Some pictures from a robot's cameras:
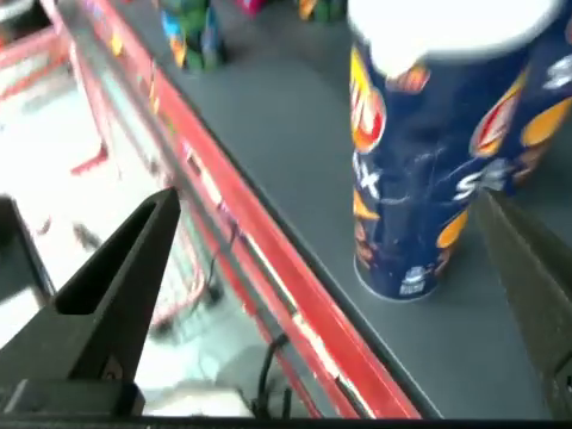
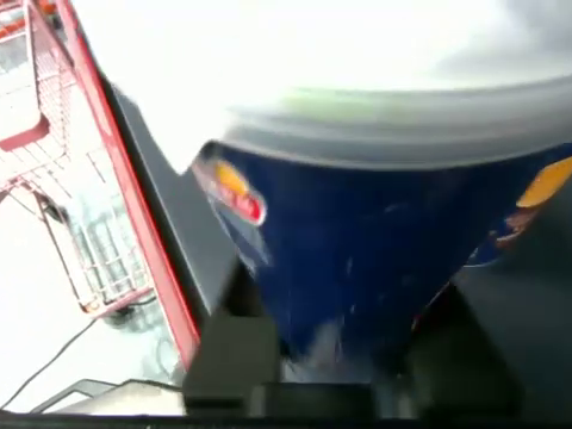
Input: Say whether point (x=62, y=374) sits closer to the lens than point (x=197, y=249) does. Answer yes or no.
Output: No
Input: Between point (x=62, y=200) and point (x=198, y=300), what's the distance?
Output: 1.386 m
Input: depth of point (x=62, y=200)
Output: 1.412 m
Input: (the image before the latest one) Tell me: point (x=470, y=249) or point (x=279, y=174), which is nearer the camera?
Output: Point (x=470, y=249)
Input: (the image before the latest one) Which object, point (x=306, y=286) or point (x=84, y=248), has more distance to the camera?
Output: Point (x=84, y=248)
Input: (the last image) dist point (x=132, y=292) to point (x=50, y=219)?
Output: 0.429 m
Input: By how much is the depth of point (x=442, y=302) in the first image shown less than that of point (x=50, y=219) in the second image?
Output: 1.057 m
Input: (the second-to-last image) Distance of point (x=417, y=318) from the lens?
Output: 0.269 m
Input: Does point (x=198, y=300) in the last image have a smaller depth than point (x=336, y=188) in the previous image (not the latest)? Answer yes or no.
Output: Yes
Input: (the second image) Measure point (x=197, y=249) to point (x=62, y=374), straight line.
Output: 1.120 m
